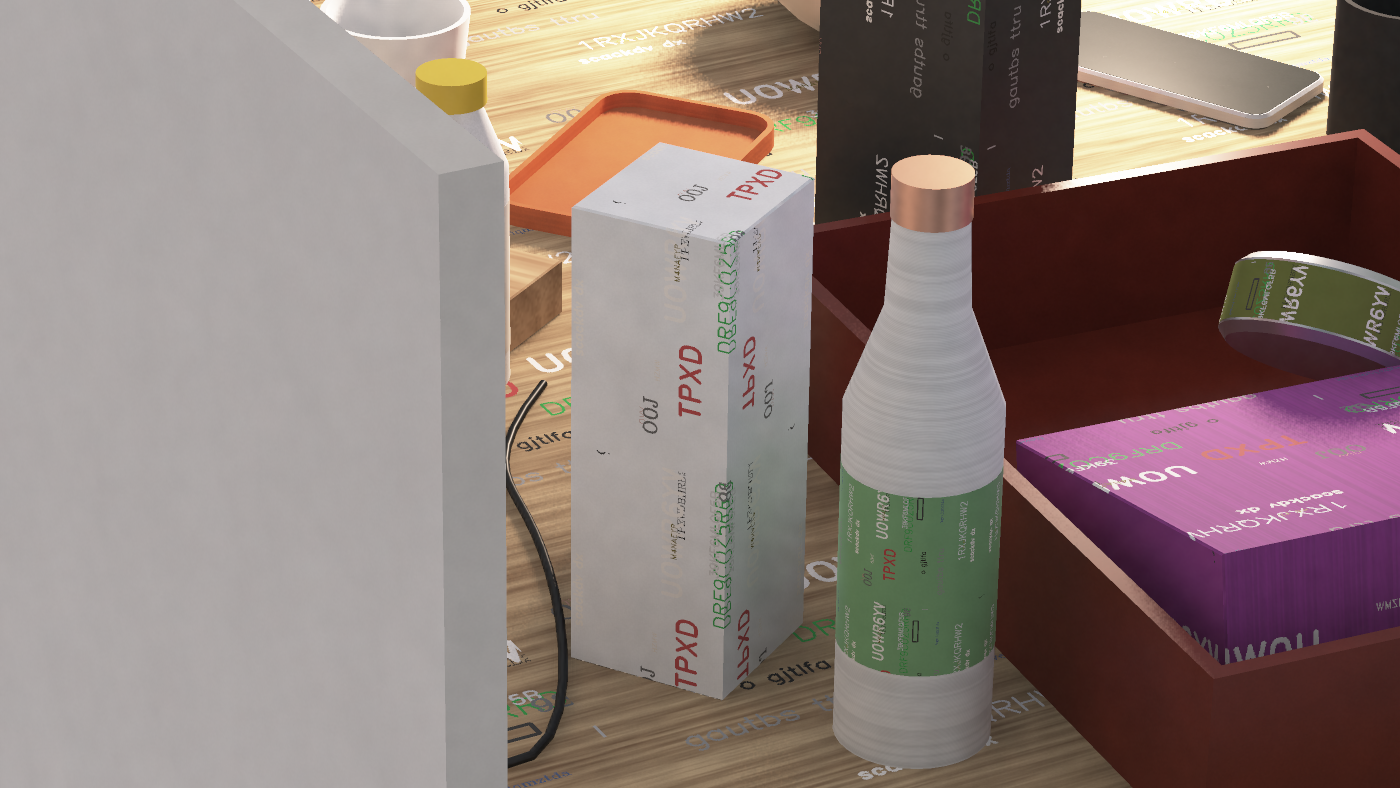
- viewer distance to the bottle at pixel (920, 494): 1.7 m.
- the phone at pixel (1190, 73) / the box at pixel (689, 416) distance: 0.6 m.
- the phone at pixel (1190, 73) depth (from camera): 2.3 m.
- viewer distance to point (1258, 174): 2.1 m.
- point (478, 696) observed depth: 1.4 m.
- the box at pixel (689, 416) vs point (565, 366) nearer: The box at pixel (689, 416).
